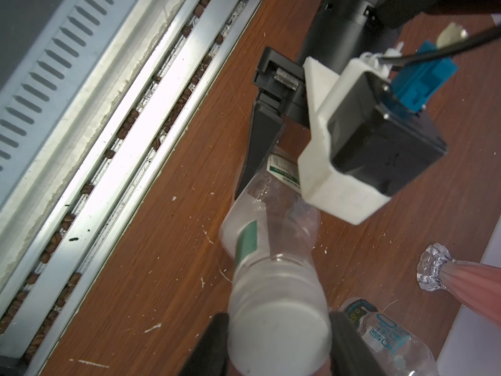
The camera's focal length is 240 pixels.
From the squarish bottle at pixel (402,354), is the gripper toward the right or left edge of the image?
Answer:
Left.
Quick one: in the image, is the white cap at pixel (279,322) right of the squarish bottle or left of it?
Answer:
Left.
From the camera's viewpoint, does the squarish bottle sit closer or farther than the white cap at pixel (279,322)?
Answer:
Farther.
